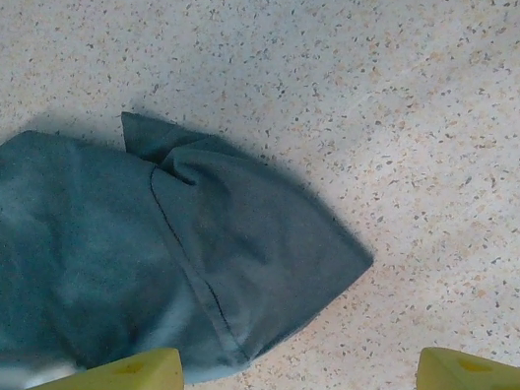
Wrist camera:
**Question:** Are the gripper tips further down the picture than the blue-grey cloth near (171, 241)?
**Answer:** Yes.

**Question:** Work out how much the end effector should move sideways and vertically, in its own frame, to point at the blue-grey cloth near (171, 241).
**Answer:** 3.3 in left, then 2.2 in down.

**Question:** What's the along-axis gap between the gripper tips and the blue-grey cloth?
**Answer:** Around 6.3 in.

